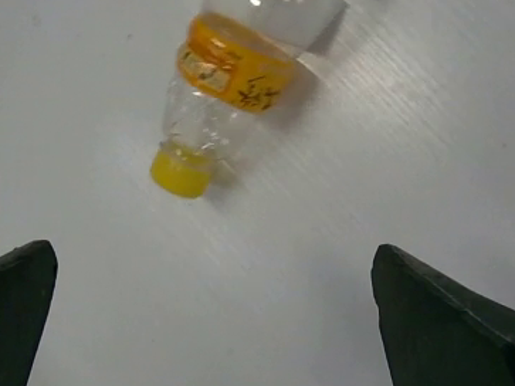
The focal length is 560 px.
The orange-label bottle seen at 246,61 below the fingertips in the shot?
No.
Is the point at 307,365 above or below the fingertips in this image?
In the image, the point at 307,365 is below the fingertips.
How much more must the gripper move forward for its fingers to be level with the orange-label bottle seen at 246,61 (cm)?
Estimated 13 cm.
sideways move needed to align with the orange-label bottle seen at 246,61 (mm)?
Close to 11 mm right.
